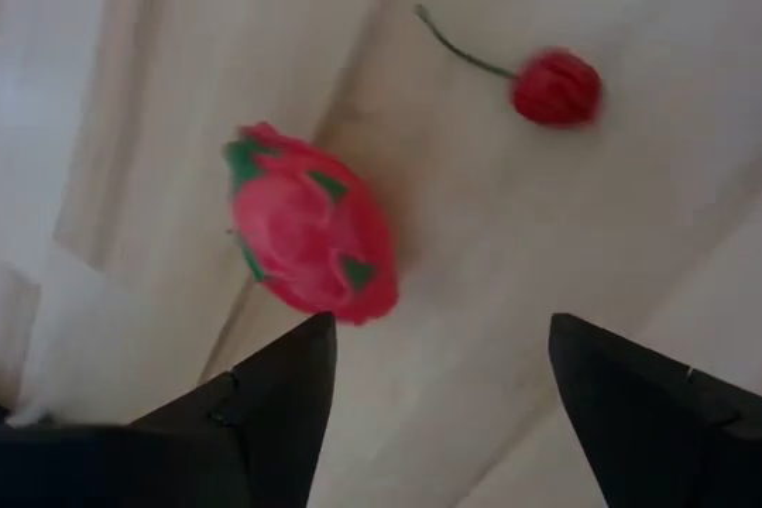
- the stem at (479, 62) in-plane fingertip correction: Right 1.4 centimeters; up 6.4 centimeters.
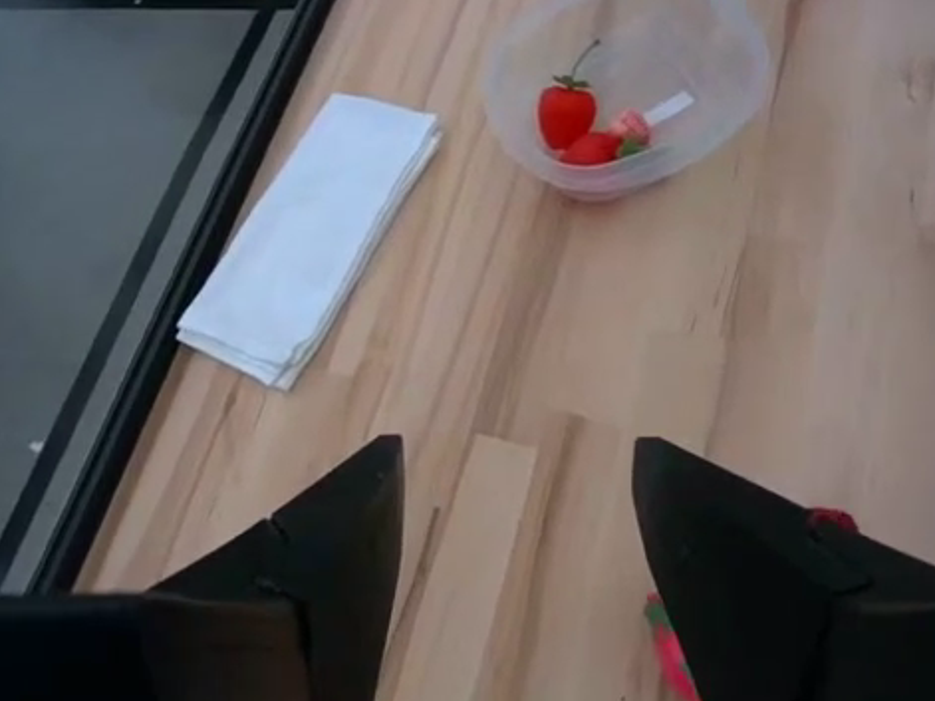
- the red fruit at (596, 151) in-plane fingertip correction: Right 7.6 centimeters; up 4.0 centimeters.
